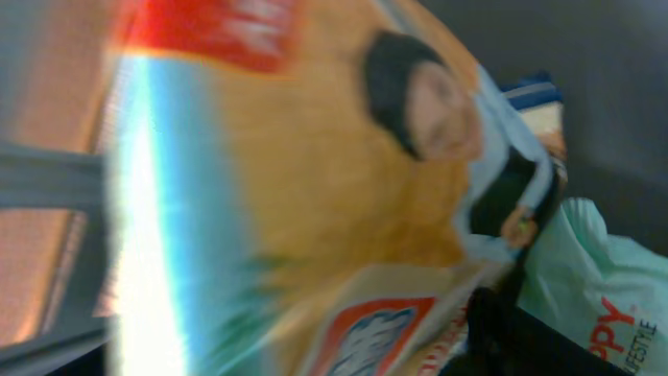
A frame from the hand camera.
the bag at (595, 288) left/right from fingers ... 68 millimeters right
